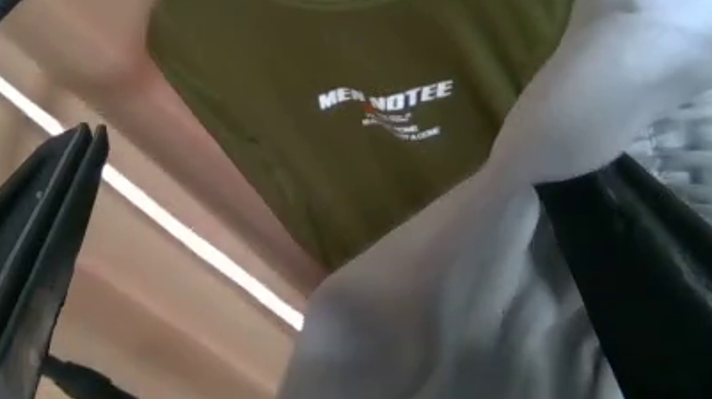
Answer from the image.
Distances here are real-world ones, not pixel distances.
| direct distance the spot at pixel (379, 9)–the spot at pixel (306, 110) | 16.1cm |
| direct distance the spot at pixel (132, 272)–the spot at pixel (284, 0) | 44.6cm |
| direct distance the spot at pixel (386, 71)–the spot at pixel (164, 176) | 29.2cm |
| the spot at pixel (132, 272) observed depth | 76.3cm |
